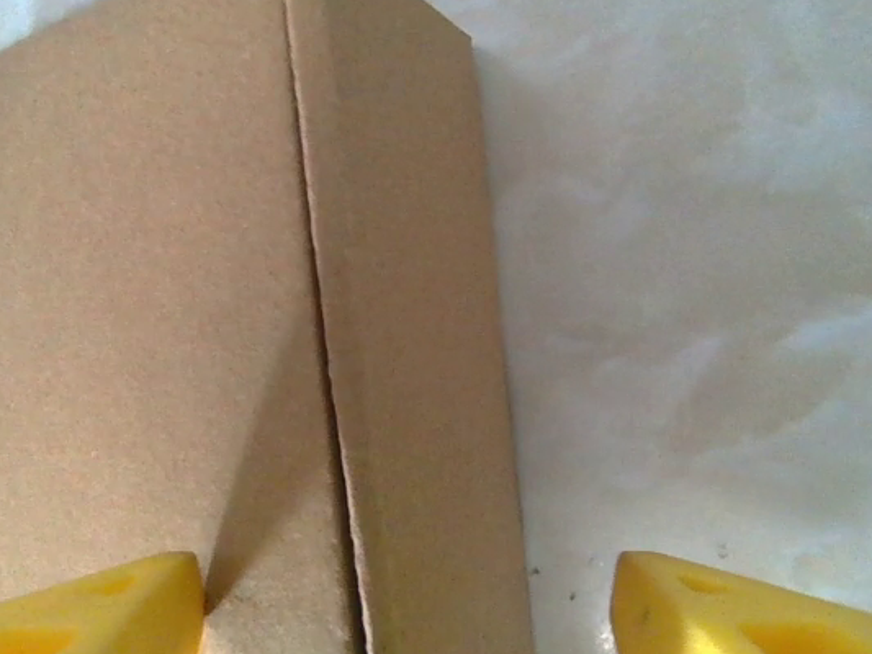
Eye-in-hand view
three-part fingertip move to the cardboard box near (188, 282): 1.2 inches to the left, 1.6 inches up and 0.7 inches forward
